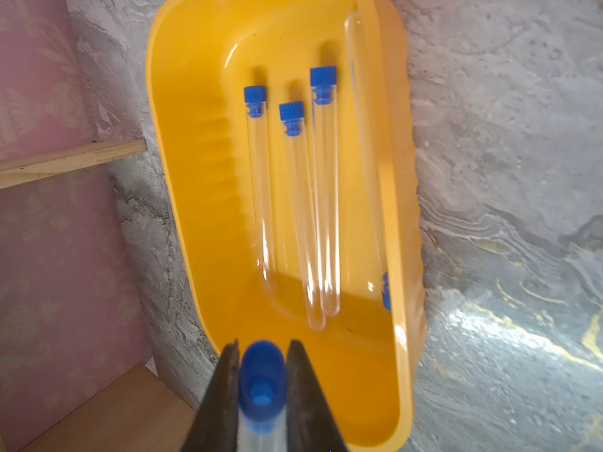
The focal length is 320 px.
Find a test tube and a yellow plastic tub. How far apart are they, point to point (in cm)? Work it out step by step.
Test tube: at (291, 110), depth ≈ 20.7 cm
Yellow plastic tub: at (250, 24), depth ≈ 21.6 cm
Gap across the image ≈ 6.2 cm
Depth gap = 21.6 - 20.7 = 0.9 cm
Straight-line distance = sqrt(gap across the image^2 + depth gap^2) = sqrt(6.2^2 + 0.9^2) = 6.3 cm
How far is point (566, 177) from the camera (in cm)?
13.8
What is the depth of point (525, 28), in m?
0.135
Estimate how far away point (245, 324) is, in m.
0.258
